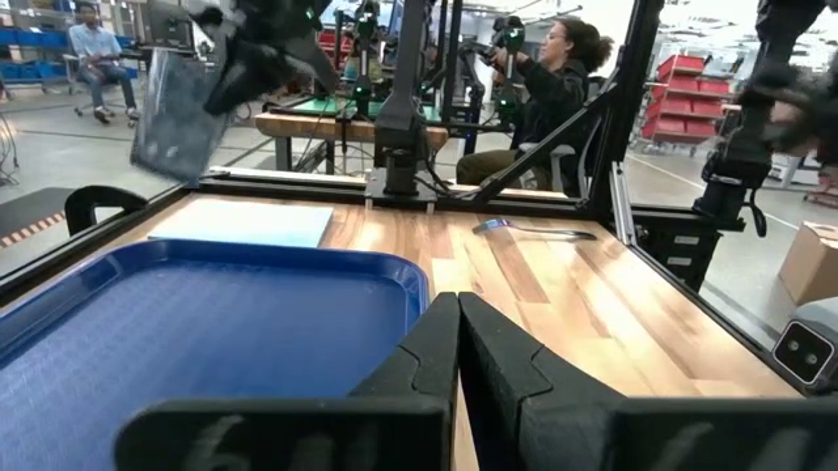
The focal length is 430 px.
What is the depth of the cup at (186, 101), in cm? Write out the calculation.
Real span ≈ 11.9 cm
Opposite edges: (158, 174), (203, 62)
Span in pixels = √((203 − 158)² + (174 − 62)²) = 121 px
Distance from the camera = focal length × real span / span in pixels = 430 × 11.9 / 121 = 42.3 cm
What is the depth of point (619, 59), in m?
0.69
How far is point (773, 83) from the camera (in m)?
0.63
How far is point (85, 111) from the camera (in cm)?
482.8
